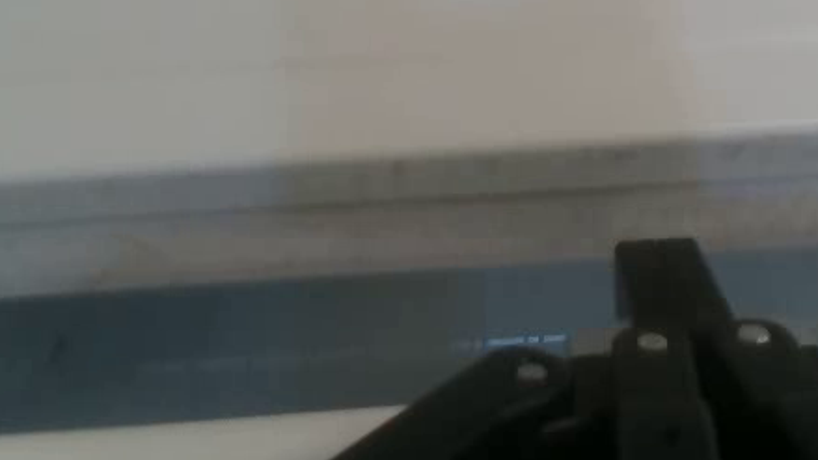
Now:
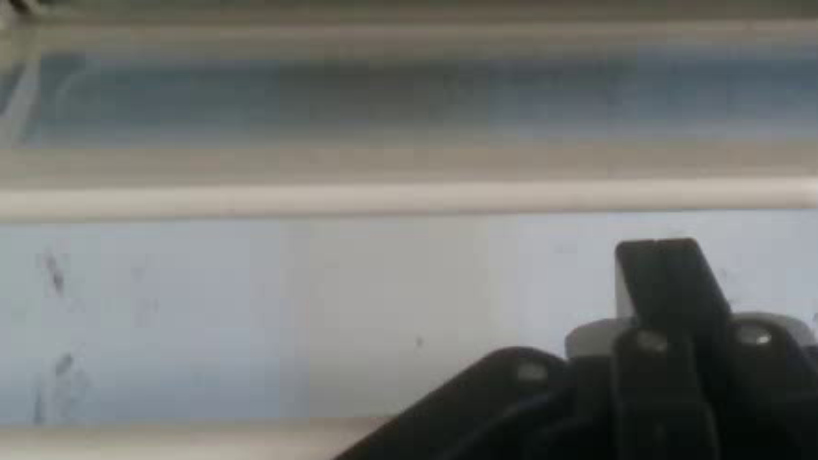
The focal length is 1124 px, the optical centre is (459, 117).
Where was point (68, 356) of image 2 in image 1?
out of view
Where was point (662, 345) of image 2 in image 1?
on the gripper
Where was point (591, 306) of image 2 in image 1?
out of view
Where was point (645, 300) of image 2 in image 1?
on the gripper
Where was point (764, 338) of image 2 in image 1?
on the gripper
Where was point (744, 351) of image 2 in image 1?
on the gripper
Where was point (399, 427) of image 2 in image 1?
on the gripper
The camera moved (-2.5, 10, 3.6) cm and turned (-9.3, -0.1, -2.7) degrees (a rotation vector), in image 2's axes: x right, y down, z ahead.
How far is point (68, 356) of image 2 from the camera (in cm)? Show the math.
Same point in image 1: out of view, so can't triangulate
Depth: about 41.8 cm
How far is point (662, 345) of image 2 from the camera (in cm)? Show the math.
Same point in image 1: it moves with the camera, so can't triangulate
Depth: about 13.4 cm
